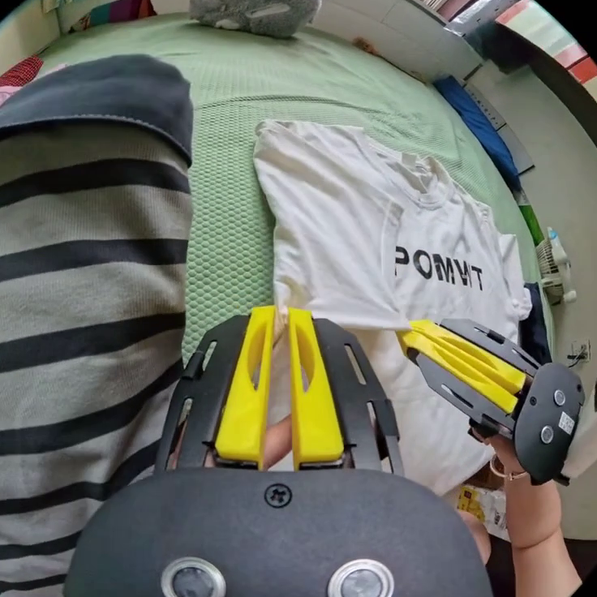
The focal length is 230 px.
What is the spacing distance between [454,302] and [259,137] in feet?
1.17

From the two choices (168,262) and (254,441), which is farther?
(168,262)

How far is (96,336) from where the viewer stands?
0.07 m

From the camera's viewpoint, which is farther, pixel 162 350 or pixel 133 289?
pixel 162 350

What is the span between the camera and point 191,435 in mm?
57

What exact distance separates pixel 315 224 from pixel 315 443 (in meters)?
0.22

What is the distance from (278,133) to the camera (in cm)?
25.6

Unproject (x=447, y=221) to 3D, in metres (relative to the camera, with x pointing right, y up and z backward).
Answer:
(0.269, 0.145, -0.355)

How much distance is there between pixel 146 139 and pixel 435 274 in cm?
35.8

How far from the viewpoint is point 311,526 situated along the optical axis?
0.04m

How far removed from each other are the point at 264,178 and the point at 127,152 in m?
0.18

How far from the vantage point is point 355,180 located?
27.5 centimetres

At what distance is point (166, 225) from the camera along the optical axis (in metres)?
0.09

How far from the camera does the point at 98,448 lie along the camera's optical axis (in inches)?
2.30

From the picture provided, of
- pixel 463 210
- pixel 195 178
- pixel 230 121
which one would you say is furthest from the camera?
pixel 463 210

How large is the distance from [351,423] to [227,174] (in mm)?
261

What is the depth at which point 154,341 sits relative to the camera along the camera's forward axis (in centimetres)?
9.2

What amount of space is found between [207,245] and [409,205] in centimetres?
30.3

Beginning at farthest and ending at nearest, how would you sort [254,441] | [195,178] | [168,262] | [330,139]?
[330,139]
[195,178]
[168,262]
[254,441]

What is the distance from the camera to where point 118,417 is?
70mm

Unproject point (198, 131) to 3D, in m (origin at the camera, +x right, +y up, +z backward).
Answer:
(-0.122, 0.217, -0.231)

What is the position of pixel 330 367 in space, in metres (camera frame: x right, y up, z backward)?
(0.013, -0.027, -0.087)

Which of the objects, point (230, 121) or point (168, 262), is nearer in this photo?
point (168, 262)
